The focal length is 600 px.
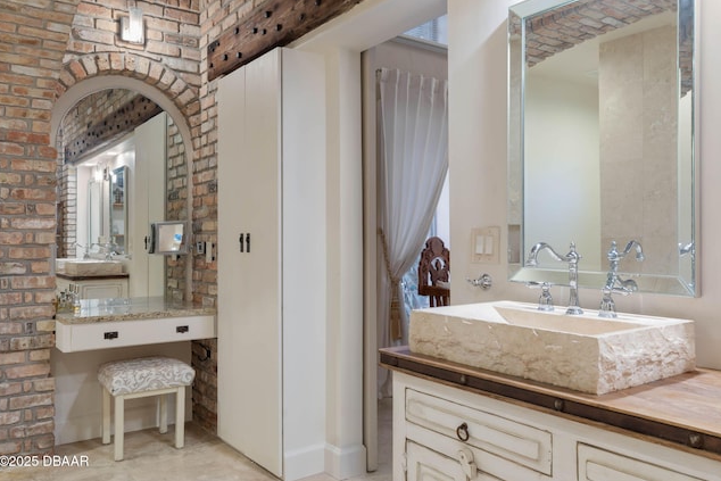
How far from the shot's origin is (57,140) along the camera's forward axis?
342 cm

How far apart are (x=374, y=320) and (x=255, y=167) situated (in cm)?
101

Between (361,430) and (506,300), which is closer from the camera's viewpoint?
(506,300)

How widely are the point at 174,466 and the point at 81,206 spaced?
5.32 ft

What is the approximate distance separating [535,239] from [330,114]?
1.46 m

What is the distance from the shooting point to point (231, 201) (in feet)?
11.1

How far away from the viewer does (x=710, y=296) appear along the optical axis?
4.94ft

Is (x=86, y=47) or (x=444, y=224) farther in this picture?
(x=444, y=224)

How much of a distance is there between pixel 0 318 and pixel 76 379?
622 mm

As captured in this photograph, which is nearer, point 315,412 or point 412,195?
point 315,412

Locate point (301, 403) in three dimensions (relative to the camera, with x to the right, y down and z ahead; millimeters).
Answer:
(-293, 814, 2980)

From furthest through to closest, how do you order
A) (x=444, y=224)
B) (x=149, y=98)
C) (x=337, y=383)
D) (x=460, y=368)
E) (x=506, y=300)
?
(x=444, y=224) > (x=149, y=98) > (x=337, y=383) > (x=506, y=300) > (x=460, y=368)

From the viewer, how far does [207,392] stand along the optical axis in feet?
12.2

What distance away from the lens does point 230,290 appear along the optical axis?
339 cm

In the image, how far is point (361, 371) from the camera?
304 centimetres

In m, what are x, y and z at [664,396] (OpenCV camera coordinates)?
(0.64, 0.33, 1.25)

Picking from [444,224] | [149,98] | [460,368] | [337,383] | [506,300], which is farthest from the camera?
[444,224]

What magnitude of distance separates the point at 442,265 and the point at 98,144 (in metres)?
2.47

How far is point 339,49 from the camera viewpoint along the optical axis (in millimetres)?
2982

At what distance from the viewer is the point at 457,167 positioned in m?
2.22

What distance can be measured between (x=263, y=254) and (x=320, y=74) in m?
0.97

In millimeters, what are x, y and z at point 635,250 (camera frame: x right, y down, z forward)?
(773, 29, 1677)

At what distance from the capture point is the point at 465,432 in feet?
5.10
